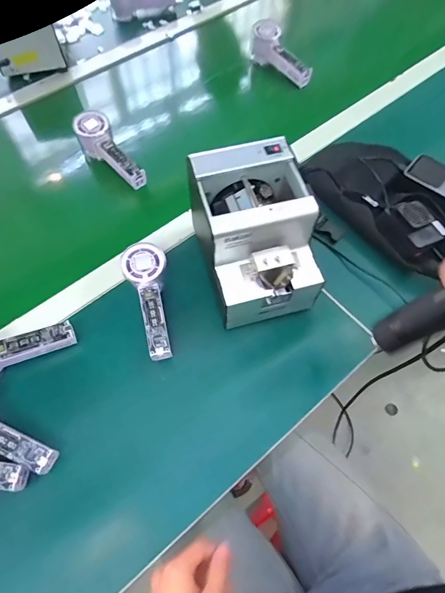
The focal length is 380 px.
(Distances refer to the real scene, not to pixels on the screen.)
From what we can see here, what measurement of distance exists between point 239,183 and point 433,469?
3.771 ft

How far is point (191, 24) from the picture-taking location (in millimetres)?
913

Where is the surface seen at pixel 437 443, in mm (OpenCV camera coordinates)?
(659, 453, 1162)

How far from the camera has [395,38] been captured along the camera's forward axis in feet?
4.928

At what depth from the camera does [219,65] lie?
1.540 metres

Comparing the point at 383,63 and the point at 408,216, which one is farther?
the point at 383,63

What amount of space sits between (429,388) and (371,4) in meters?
1.510

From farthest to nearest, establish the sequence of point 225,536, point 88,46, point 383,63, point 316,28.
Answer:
point 316,28 > point 383,63 > point 88,46 > point 225,536

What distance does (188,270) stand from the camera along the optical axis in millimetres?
572

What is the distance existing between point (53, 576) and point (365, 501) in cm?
47.4

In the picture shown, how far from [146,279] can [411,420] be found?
1.076 m

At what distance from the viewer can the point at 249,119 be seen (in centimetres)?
170.3

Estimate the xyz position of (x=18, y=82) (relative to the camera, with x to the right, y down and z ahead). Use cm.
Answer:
(-42.7, -44.7, 79.0)

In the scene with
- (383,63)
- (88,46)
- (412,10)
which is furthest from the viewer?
(383,63)

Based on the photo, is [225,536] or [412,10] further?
[412,10]

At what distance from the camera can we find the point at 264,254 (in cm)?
43.8

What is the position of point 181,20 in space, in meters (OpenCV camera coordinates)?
(-0.098, -0.662, 0.905)

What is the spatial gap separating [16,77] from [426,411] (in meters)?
1.392

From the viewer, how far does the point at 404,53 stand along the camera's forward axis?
59.21 inches

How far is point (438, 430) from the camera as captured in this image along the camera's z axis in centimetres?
116.0

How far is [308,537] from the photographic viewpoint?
55.6 cm

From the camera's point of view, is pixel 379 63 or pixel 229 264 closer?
pixel 229 264

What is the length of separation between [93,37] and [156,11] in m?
0.174
